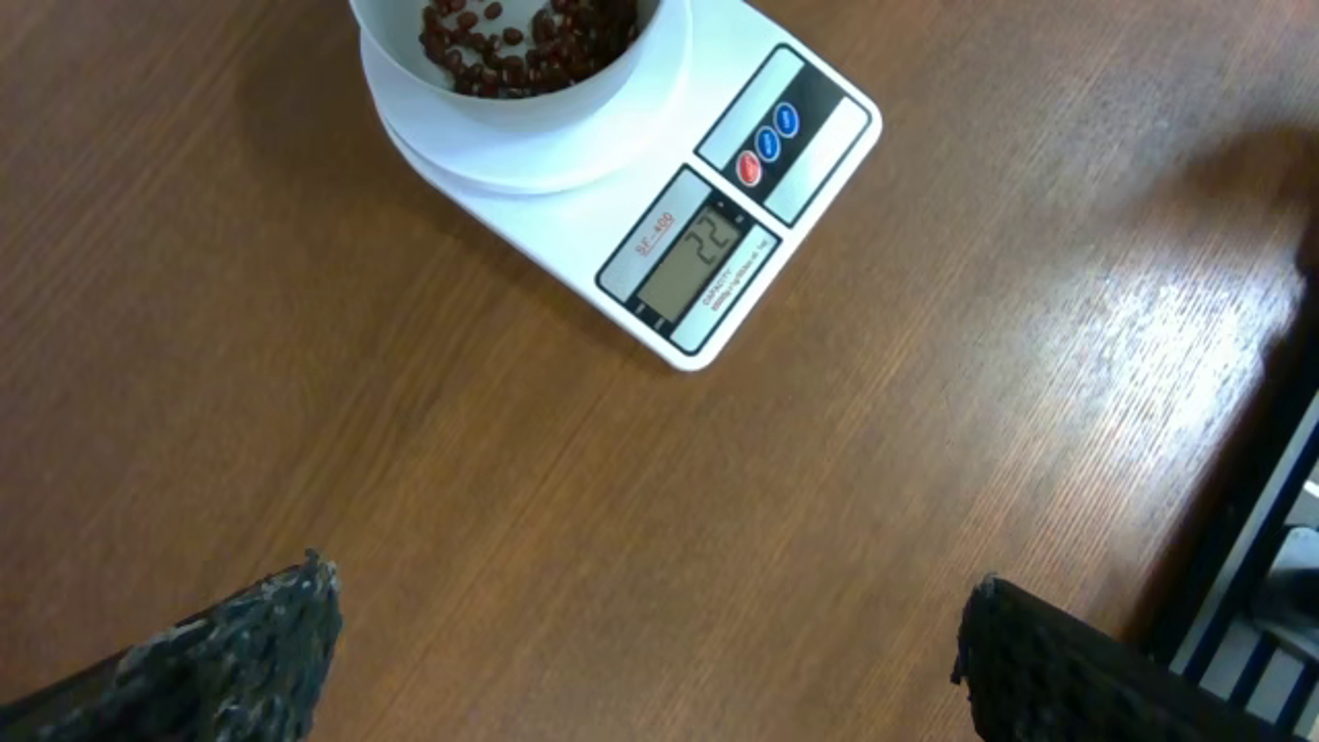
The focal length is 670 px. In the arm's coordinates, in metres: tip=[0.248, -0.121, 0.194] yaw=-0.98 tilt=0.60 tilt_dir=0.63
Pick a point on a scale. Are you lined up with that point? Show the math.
Scale: at (662, 198)
Where the gripper would land if lowered vertically: (670, 515)
Offset right in the image ~ -0.003 m
Offset up in the image ~ 0.138 m
Image right, in the arm's axes = (cos(yaw), sin(yaw)) = (cos(-0.98), sin(-0.98)) = (0.557, -0.830)
Image up, in the arm's axes = (-sin(yaw), cos(yaw)) = (0.830, 0.557)
Move = offset right * image right + offset up * image up = -0.003 * (0.557, -0.830) + 0.138 * (0.830, 0.557) = (0.113, 0.079) m
New position = tip + move = (0.248, -0.121) + (0.113, 0.079) = (0.361, -0.042) m
Distance to move = sqrt(0.113**2 + 0.079**2) = 0.138 m
Lined up (within 0.02 m)? 0.138 >= 0.02, so no
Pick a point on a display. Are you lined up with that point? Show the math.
Display: at (697, 254)
Where the gripper would land if lowered vertically: (670, 515)
Offset right in the image ~ 0.012 m
Offset up in the image ~ 0.113 m
Image right, in the arm's axes = (cos(yaw), sin(yaw)) = (cos(-0.98), sin(-0.98)) = (0.557, -0.830)
Image up, in the arm's axes = (-sin(yaw), cos(yaw)) = (0.830, 0.557)
Move = offset right * image right + offset up * image up = 0.012 * (0.557, -0.830) + 0.113 * (0.830, 0.557) = (0.100, 0.053) m
New position = tip + move = (0.248, -0.121) + (0.100, 0.053) = (0.348, -0.068) m
Distance to move = sqrt(0.100**2 + 0.053**2) = 0.113 m
Lined up (within 0.02 m)? 0.113 >= 0.02, so no
